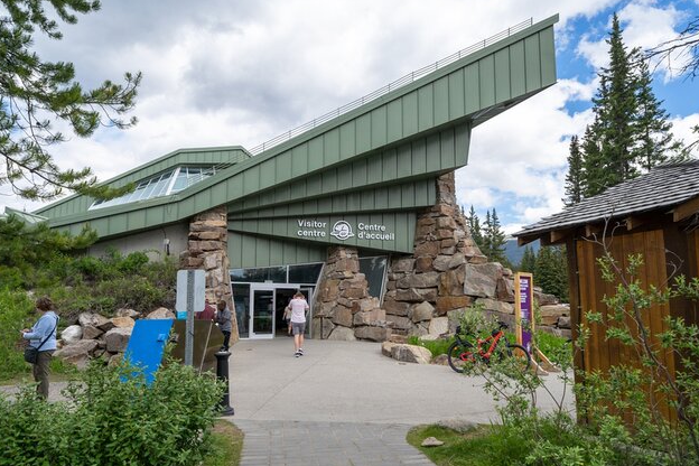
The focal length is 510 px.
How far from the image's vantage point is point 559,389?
9263 millimetres

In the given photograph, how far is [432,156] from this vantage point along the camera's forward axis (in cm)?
1861

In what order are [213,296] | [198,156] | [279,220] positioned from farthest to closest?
[198,156] → [279,220] → [213,296]

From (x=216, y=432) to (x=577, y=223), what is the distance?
4.74 metres

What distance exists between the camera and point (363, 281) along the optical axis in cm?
1862

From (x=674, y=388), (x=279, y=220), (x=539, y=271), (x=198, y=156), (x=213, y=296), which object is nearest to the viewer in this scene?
(x=674, y=388)

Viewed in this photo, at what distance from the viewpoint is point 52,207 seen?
86.2 feet

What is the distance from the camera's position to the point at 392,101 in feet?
58.0

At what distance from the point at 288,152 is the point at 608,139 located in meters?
24.3

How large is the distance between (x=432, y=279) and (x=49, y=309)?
14281 millimetres

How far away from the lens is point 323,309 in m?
18.6

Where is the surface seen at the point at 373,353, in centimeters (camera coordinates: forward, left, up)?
(1393, -67, -332)

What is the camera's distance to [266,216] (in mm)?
17788

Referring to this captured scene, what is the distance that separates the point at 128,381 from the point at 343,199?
1547 centimetres

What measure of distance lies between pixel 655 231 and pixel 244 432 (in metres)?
5.02

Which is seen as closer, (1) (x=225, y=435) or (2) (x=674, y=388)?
(2) (x=674, y=388)

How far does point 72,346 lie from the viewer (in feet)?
37.1

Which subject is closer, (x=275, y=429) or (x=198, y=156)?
(x=275, y=429)

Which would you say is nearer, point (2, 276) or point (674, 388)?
point (674, 388)

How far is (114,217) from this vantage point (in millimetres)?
16877

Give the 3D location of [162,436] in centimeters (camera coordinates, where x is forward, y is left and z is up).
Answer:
(335, 123, -134)

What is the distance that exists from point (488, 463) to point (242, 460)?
2.31m

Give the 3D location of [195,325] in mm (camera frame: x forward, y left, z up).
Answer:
(8121, 2447, -1471)
